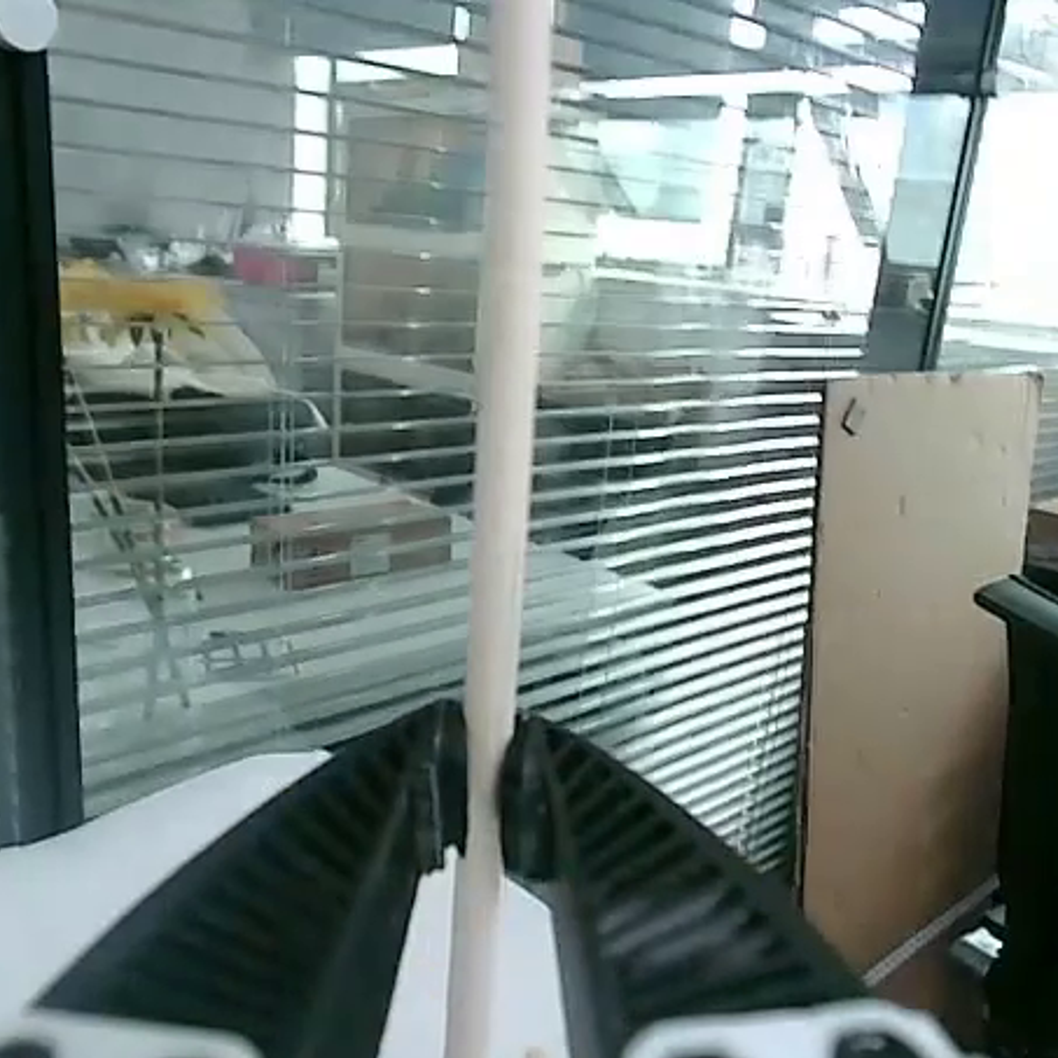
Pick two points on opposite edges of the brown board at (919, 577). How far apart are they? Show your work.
Real size ≈ 66.7 cm
Edge pixels: (893, 949), (934, 376)
Size in the image = √((934 − 893)² + (949 − 376)²) = 574 px
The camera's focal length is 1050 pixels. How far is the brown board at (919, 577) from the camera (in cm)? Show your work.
Distance from the camera = focal length × real size ÷ size in the image = 1050 × 66.7 ÷ 574 = 122.0 cm
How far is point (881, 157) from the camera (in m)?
1.041
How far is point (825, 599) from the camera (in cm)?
106.7
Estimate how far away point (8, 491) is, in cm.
55.6
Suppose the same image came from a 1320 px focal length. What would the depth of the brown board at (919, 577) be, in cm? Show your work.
Distance from the camera = focal length × real size ÷ size in the image = 1320 × 66.7 ÷ 574 = 153.4 cm
